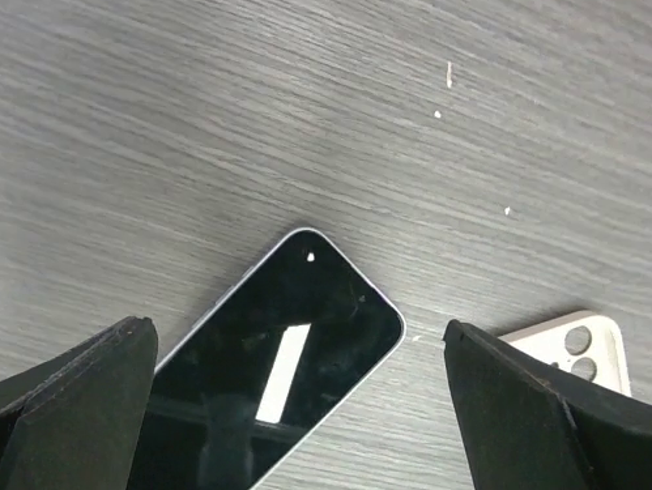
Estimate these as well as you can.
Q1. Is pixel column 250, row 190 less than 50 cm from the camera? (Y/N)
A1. Y.

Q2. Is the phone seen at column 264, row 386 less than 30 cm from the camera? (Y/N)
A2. Y.

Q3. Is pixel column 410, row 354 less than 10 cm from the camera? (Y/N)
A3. N.

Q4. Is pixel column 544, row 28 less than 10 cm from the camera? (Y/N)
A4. N.

